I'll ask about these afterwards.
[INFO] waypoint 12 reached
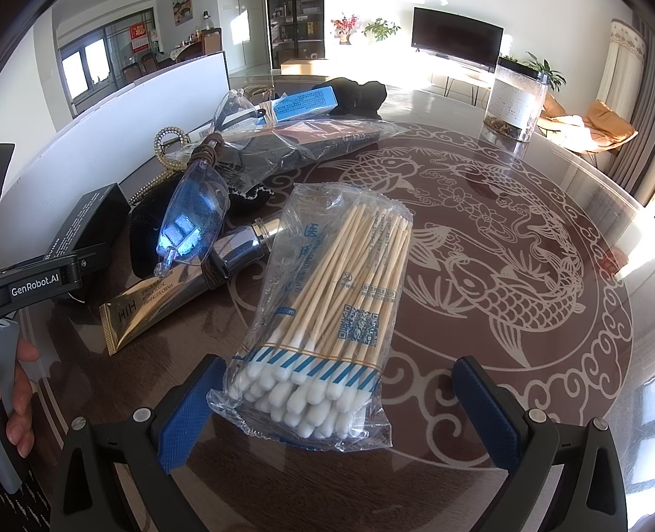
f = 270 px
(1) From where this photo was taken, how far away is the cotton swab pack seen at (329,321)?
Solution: 4 in.
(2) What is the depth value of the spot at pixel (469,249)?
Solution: 6 in.
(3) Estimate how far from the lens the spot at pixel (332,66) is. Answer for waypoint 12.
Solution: 90 in.
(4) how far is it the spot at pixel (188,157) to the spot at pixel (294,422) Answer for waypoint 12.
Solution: 7 in.
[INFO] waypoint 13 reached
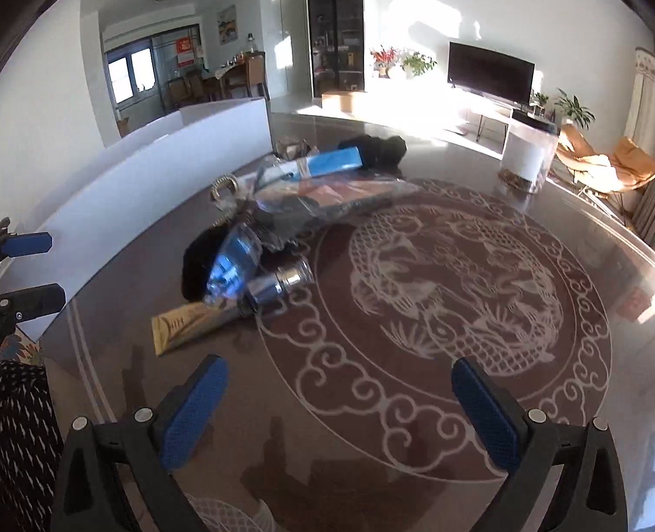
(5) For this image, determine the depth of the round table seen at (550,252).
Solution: 9 in.
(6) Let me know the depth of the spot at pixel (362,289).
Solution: 8 in.
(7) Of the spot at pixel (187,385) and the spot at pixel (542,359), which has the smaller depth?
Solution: The spot at pixel (187,385).
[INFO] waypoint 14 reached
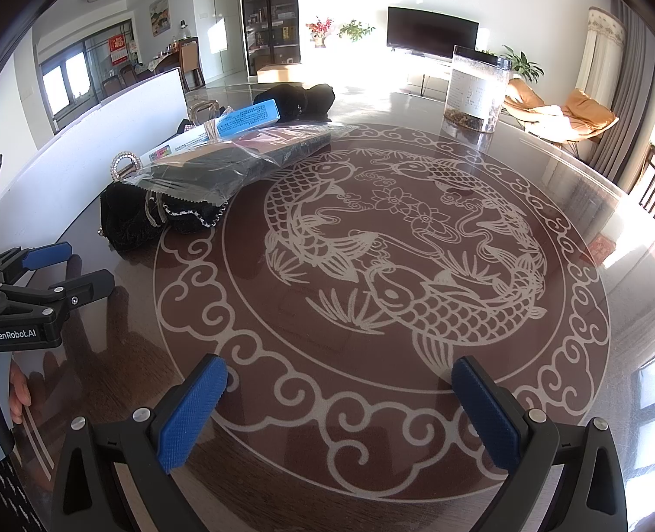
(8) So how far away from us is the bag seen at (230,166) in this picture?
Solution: 6 in.
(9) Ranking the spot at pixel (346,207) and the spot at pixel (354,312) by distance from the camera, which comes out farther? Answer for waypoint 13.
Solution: The spot at pixel (346,207).
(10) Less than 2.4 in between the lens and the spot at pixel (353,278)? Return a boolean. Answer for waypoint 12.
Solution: False
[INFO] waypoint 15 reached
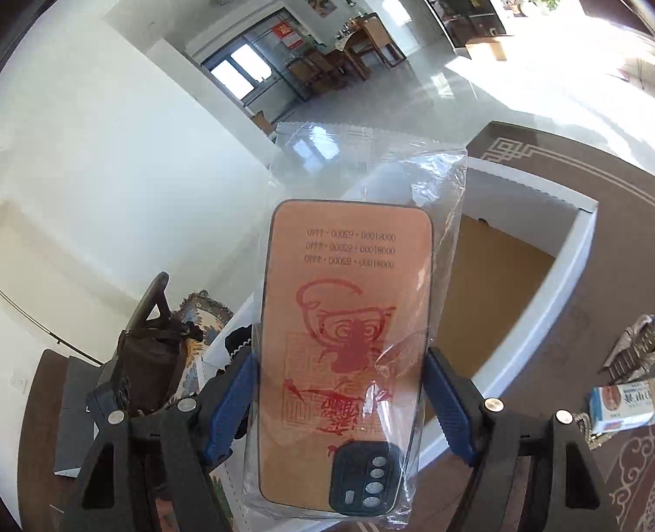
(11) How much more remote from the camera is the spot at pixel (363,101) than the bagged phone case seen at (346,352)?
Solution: 105 in.
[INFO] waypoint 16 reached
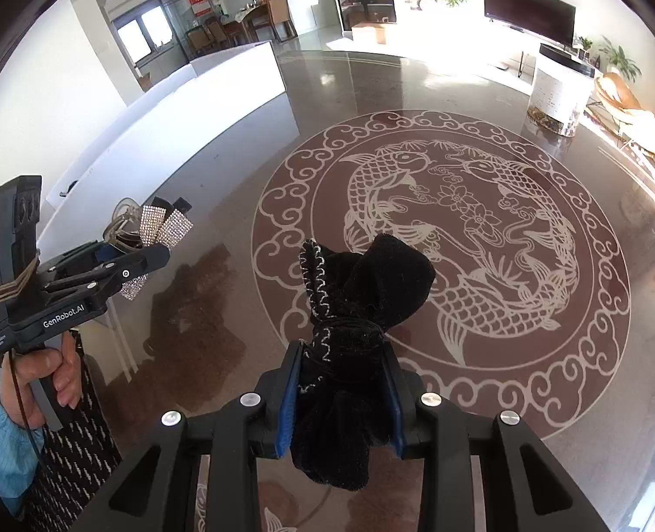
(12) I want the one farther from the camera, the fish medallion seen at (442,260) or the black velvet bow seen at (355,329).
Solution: The fish medallion.
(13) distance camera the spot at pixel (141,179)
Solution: 11 in.
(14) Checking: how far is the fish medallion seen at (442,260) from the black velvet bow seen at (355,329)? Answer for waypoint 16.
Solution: 4 in.
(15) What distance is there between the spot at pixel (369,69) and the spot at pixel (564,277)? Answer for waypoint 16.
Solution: 18 in.
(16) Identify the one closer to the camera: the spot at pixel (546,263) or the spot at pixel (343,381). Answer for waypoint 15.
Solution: The spot at pixel (343,381).
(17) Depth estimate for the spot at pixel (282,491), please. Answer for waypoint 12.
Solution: 3 in.
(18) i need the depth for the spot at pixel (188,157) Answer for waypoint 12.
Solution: 6 in.
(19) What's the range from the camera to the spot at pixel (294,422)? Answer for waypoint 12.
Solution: 3 in.
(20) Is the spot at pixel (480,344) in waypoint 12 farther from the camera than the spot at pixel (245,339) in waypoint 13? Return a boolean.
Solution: False
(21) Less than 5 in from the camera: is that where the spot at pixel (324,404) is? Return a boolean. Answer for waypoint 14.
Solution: True
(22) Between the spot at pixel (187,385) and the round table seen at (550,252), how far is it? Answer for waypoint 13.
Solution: 14 in.
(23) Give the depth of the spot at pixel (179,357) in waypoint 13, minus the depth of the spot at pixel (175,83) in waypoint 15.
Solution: -45 in.
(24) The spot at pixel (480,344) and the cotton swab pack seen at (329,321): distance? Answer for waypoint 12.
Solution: 3 in.
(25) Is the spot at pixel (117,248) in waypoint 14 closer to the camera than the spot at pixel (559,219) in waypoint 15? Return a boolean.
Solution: True
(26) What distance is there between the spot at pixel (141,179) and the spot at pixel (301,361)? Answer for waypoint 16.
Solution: 14 in.
